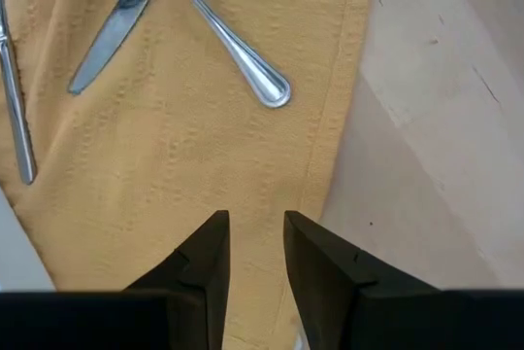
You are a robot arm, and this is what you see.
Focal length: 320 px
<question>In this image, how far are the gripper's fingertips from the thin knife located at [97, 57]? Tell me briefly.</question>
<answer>roughly 0.191 m</answer>
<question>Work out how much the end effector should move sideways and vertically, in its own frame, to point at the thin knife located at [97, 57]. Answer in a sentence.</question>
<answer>The sideways and vertical offset from the gripper's axis to the thin knife located at [97, 57] is 0.106 m left and 0.055 m up.</answer>
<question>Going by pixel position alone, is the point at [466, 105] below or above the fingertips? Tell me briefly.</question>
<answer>In the 2D image, the point at [466, 105] is above the fingertips.</answer>
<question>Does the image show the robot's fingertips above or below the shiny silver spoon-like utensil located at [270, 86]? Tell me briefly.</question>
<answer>In the image, the robot's fingertips are below the shiny silver spoon-like utensil located at [270, 86].</answer>
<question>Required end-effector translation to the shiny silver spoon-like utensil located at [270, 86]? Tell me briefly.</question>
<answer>Looks like 0.017 m right, 0.038 m up and 0.116 m forward.</answer>
